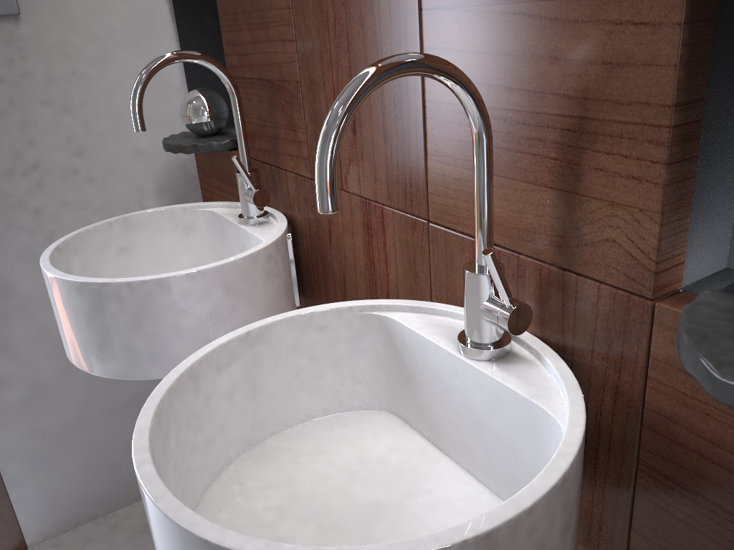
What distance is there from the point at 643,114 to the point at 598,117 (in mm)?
44

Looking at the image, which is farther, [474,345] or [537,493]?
[474,345]

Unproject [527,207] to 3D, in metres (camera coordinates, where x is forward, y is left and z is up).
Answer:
(0.64, -0.16, 0.07)

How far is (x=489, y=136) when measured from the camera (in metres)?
0.59

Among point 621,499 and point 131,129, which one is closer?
point 621,499

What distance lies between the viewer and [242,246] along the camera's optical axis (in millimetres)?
1183

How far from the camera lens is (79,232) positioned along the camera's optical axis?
1.17 metres

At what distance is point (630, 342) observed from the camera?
22.7 inches

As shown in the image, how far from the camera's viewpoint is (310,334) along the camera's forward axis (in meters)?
0.79

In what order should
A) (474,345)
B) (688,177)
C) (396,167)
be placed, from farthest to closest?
(396,167) > (474,345) > (688,177)

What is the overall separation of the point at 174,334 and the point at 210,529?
1.79ft

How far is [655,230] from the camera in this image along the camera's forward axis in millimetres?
524

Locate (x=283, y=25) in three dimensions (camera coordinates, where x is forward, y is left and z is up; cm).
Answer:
(99, 13, 39)

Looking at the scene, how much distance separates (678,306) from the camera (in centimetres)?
53

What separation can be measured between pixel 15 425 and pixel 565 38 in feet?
4.96

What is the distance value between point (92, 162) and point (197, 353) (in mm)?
930

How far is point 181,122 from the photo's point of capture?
1.53 meters

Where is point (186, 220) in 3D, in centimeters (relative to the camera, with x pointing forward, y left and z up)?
(130, 37, 11)

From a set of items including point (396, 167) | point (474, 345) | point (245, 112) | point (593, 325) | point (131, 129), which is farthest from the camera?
point (131, 129)

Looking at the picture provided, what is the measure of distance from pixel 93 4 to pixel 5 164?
0.39 meters

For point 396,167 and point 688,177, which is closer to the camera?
point 688,177

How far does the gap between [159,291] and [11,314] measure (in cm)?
72

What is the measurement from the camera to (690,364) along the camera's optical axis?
43cm
